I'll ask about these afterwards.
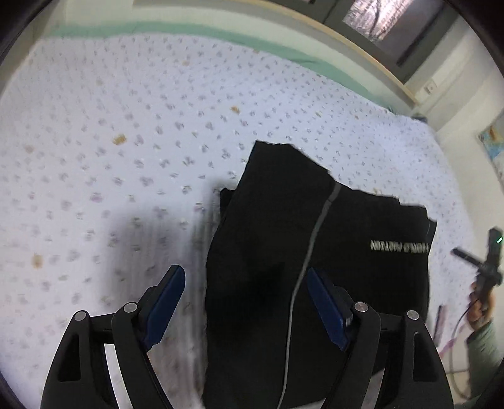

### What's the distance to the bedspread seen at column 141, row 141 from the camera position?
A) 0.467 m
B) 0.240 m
B)

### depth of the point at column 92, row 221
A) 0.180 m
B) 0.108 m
A)

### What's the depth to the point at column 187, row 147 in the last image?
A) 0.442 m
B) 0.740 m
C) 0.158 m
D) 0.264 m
D)

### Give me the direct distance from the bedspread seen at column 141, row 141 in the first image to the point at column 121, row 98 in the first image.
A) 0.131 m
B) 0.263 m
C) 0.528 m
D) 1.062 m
A)

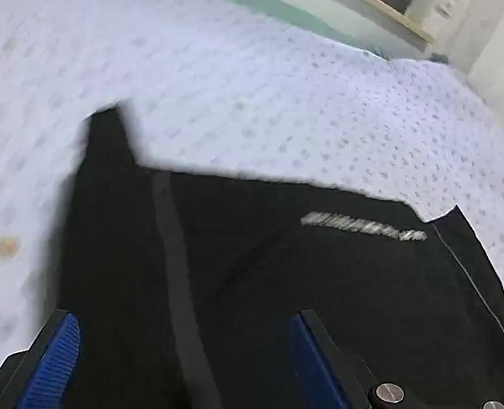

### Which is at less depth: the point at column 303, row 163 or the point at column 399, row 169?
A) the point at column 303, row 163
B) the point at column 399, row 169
A)

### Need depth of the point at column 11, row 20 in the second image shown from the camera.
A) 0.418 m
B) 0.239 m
A)

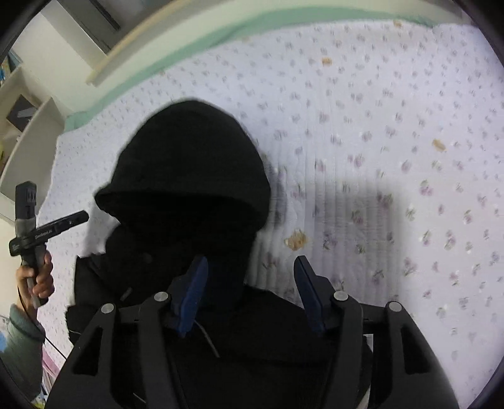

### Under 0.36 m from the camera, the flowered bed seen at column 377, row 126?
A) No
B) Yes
B)

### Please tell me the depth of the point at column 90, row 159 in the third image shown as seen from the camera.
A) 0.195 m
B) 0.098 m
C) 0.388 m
C)

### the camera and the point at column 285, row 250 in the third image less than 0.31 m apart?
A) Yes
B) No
A)

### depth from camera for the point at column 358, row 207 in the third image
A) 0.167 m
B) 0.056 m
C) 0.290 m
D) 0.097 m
A)

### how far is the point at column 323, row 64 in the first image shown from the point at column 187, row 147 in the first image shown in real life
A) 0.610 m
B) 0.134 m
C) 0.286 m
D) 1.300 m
A)

